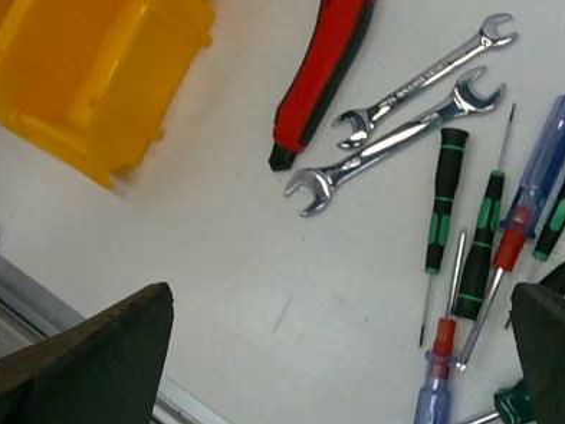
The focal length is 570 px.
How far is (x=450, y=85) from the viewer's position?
386 mm

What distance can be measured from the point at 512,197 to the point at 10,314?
1.407ft

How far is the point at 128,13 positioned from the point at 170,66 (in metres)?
0.09

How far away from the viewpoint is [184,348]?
0.44 m

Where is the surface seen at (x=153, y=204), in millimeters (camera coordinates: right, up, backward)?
(-104, 6, -477)

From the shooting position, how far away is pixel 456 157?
1.189 ft

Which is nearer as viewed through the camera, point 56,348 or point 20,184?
point 56,348

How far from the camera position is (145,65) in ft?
1.44

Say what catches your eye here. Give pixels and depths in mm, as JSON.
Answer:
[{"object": "screwdrivers", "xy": [512, 223], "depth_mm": 336}, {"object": "knife", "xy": [327, 63], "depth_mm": 409}]

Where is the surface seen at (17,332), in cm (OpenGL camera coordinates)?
(-22.2, -10.2, -50.3)

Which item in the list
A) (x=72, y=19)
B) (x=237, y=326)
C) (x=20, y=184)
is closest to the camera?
(x=237, y=326)

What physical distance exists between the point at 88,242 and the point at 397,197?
26.9 centimetres

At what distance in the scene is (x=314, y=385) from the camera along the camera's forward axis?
0.39 m

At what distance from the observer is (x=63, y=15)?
0.49m

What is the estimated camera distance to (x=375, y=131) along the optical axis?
1.326ft

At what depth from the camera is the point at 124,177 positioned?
19.49 inches

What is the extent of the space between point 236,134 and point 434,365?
0.763 feet

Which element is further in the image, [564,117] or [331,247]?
[331,247]
